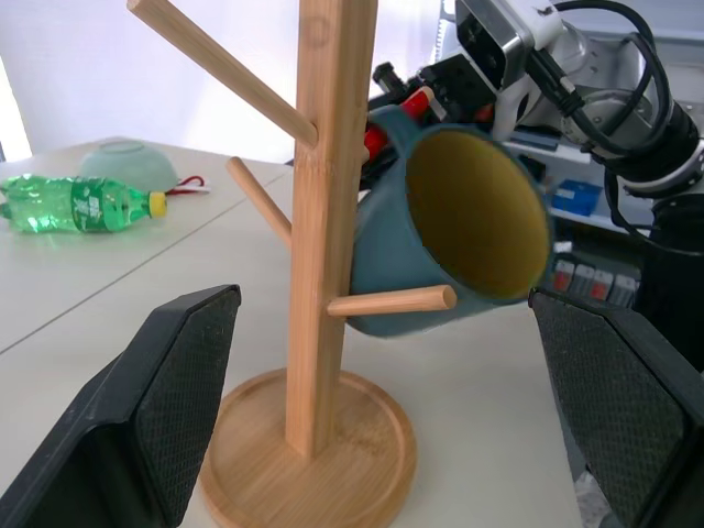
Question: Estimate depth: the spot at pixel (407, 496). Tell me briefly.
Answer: Depth: 0.244 meters.

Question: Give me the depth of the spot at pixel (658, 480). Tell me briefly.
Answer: Maybe 0.060 meters.

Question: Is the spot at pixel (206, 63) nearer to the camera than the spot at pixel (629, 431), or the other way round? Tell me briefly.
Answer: The spot at pixel (629, 431) is closer to the camera.

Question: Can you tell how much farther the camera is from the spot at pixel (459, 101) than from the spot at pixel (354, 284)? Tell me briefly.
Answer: Something like 0.038 meters.

